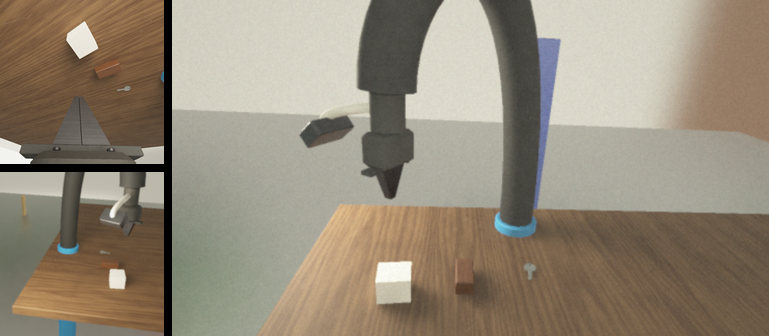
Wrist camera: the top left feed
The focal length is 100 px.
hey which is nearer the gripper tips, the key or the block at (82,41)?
block

